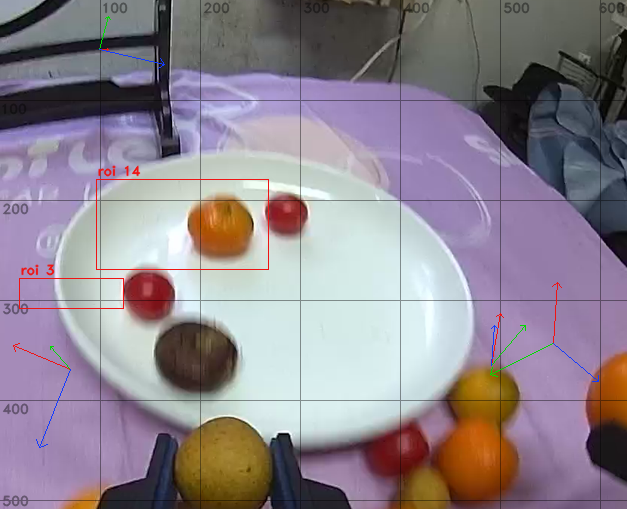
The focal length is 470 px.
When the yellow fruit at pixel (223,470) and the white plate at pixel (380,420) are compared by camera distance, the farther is the white plate.
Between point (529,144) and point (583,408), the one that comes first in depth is point (583,408).
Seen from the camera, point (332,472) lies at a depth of eight inches.
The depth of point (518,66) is fifty-one inches.
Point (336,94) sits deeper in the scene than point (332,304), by eleven inches.
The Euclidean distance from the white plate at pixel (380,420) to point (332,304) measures four inches.
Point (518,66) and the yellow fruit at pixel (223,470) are sixty inches apart.
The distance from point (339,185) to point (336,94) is ten inches.
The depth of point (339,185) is fifteen inches.
